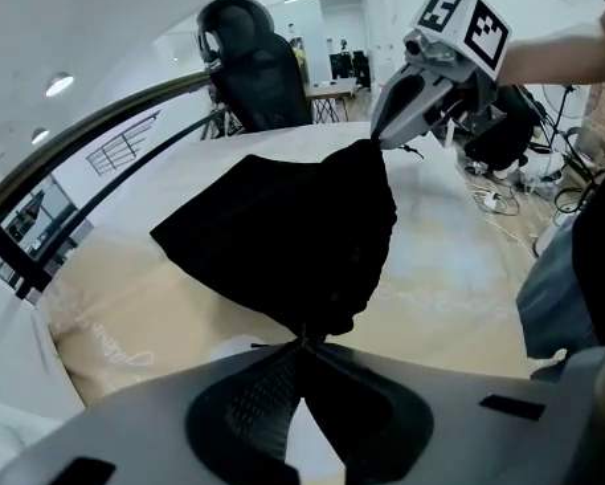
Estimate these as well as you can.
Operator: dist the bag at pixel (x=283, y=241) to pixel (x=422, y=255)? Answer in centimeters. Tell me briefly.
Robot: I'd say 13.6 centimetres.
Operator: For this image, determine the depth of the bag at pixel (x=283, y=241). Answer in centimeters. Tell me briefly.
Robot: The bag at pixel (x=283, y=241) sits about 19.8 centimetres away.
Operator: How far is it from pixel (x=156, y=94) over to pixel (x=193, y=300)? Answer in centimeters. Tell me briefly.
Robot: Roughly 87.7 centimetres.
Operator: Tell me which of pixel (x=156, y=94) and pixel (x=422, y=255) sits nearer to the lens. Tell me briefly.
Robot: Pixel (x=422, y=255), it seems.
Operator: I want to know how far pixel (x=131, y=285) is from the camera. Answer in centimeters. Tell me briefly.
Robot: Its depth is about 21.4 centimetres.
